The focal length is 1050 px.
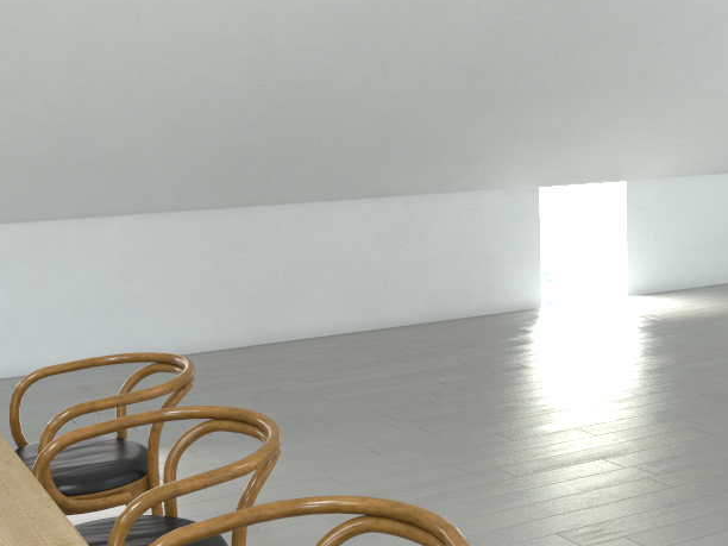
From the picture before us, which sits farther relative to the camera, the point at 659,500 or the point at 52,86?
the point at 52,86

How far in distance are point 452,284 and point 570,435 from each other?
2.91 metres

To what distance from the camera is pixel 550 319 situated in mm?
7571

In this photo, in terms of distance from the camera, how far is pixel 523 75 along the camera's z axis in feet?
21.2

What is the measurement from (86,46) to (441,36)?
6.53 feet

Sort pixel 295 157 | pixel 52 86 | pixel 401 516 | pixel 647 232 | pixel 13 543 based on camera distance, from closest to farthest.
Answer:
pixel 13 543 < pixel 401 516 < pixel 52 86 < pixel 295 157 < pixel 647 232

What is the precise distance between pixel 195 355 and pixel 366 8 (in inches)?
98.4

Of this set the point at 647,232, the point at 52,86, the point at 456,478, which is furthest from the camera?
the point at 647,232

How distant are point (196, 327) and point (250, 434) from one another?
4248 millimetres

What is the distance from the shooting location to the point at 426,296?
752cm

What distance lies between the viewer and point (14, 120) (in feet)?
17.1

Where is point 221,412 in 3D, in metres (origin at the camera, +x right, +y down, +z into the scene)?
(-0.34, 0.34, 2.55)

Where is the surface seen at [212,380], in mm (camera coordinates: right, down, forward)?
(-858, 604, 5951)

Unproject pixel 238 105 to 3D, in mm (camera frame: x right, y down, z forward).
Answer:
(-691, -924, 5737)

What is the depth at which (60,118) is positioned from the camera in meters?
5.31

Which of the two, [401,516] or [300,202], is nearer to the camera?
[401,516]

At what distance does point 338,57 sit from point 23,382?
3070mm

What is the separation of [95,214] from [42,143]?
34.1 inches

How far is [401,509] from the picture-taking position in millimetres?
1881

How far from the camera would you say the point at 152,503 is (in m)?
2.06

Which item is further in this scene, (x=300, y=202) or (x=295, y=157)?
(x=300, y=202)

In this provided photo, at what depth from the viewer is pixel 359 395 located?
18.2 ft

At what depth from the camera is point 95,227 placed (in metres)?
6.27
